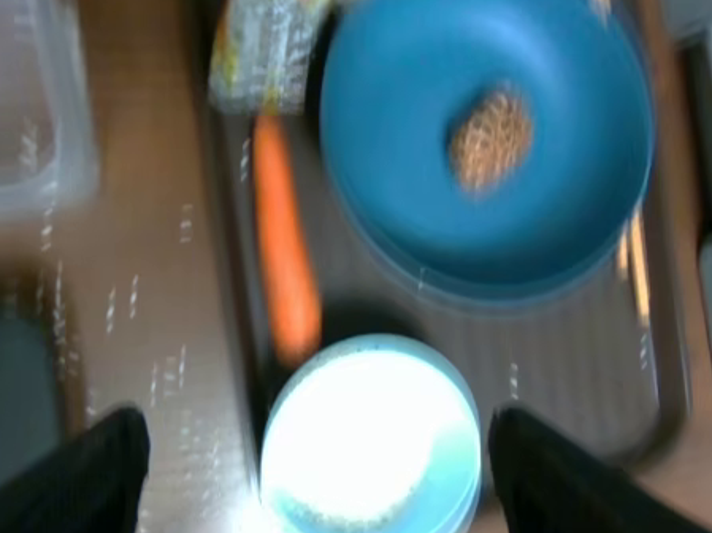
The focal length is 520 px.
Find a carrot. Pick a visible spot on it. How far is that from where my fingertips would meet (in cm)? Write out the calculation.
Where the fingertips would meet: at (317, 432), depth ≈ 9.5 cm
Carrot: at (289, 279), depth ≈ 28.3 cm
Ahead = object depth - fingertip depth = 28.3 - 9.5 = 18.8 cm
Right of the fingertips ≈ -1.7 cm
Down from the fingertips ≈ -1.7 cm
Straight-line distance = √(ahead² + right² + down²) = √(18.8² + (-1.7)² + (-1.7)²) = 19.0 cm
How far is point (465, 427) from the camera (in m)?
0.280
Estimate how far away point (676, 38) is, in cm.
35.9
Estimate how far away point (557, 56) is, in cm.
32.3
